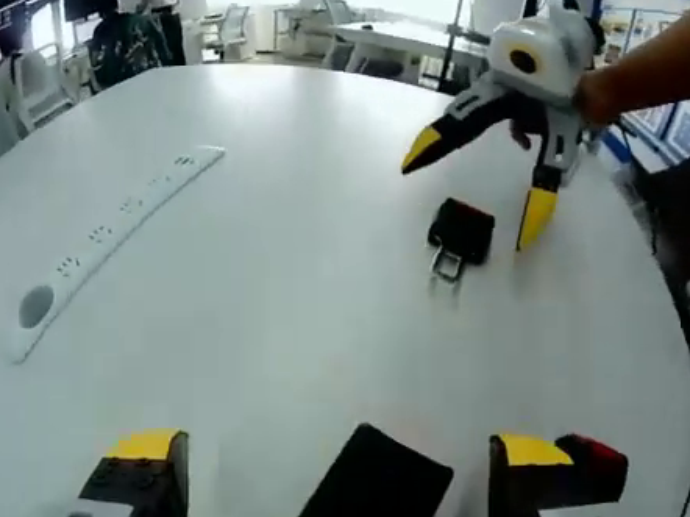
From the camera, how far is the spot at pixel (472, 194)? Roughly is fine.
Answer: 32 cm
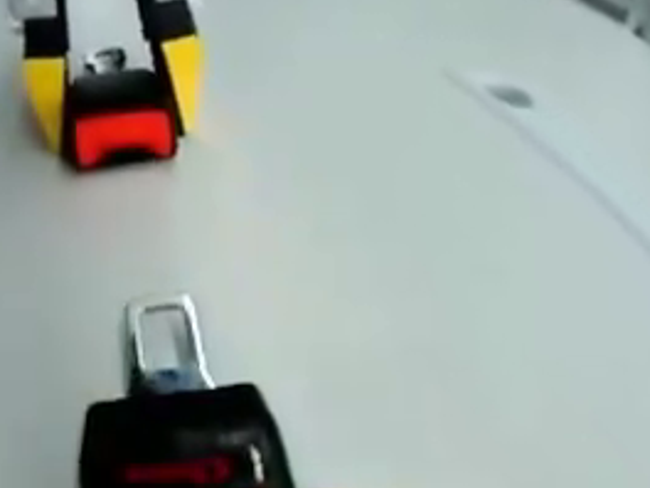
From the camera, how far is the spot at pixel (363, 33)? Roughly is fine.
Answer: 41 cm
